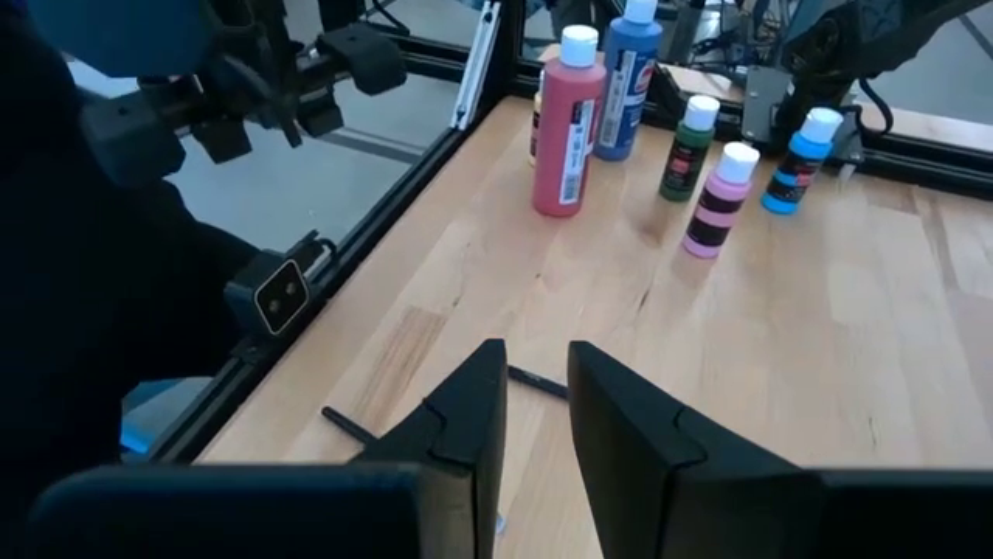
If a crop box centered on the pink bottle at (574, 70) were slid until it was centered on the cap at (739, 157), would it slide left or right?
Right
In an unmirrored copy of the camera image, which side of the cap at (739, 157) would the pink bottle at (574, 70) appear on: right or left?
Left
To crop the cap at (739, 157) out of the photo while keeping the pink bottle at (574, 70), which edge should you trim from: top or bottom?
Bottom
